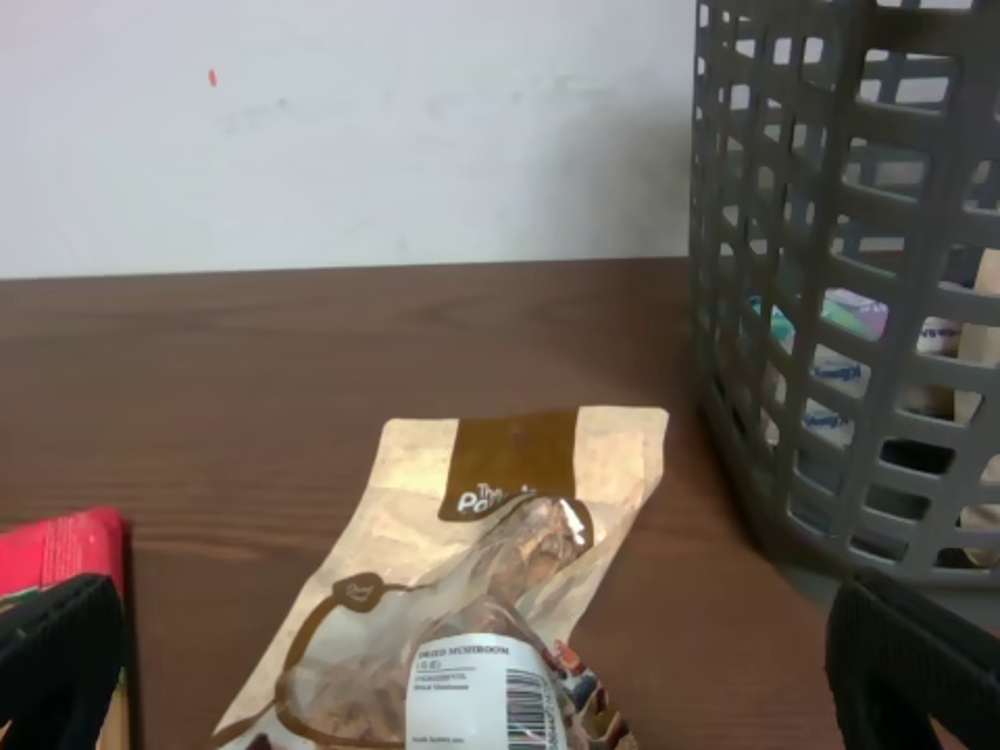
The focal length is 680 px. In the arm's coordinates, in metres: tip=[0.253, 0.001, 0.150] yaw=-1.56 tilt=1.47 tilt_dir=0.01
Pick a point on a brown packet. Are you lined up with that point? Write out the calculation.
Brown packet: pixel (421, 659)
Where the gripper would land if lowered straight down: below the picture
Offset right in the picture ≈ -0.010 m
Offset up in the picture ≈ 0.076 m
Picture right, in the arm's axes = (cos(yaw), sin(yaw)) = (cos(-1.56), sin(-1.56)) = (0.011, -1.000)
Picture up, in the arm's axes = (-sin(yaw), cos(yaw)) = (1.000, 0.011)
Move = offset right × picture right + offset up × picture up = -0.010 × (0.011, -1.000) + 0.076 × (1.000, 0.011) = (0.076, 0.011) m
New position = tip + move = (0.253, 0.001) + (0.076, 0.011) = (0.329, 0.012) m
Length of the move = √(0.076² + 0.011²) = 0.077 m
Lined up (within 0.02 m)? 0.077 ≥ 0.02, so no
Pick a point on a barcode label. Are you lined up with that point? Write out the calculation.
Barcode label: pixel (528, 717)
Where the gripper would land if lowered straight down: below the picture
Offset right in the picture ≈ 0.022 m
Offset up in the picture ≈ 0.054 m
Picture right, in the arm's axes = (cos(yaw), sin(yaw)) = (cos(-1.56), sin(-1.56)) = (0.011, -1.000)
Picture up, in the arm's axes = (-sin(yaw), cos(yaw)) = (1.000, 0.011)
Move = offset right × picture right + offset up × picture up = 0.022 × (0.011, -1.000) + 0.054 × (1.000, 0.011) = (0.054, -0.021) m
New position = tip + move = (0.253, 0.001) + (0.054, -0.021) = (0.307, -0.020) m
Length of the move = √(0.054² + (-0.021)²) = 0.058 m
Lined up (within 0.02 m)? 0.058 ≥ 0.02, so no
